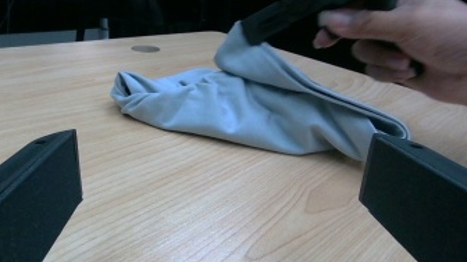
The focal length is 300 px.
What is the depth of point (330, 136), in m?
0.238
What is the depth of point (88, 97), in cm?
32.1
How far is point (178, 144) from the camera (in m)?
0.250
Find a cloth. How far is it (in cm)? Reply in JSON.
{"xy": [253, 104], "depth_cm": 26.8}
